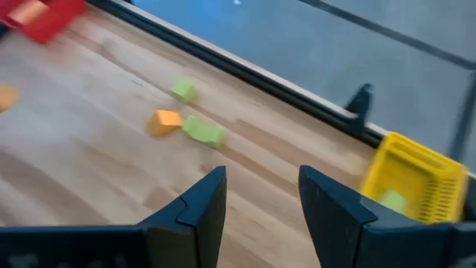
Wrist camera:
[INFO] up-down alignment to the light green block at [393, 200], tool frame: down 0.157 meters
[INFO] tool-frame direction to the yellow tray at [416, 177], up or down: down
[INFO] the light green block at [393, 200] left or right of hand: right
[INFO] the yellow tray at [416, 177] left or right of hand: right
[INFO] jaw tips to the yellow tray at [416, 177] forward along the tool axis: 0.241 meters
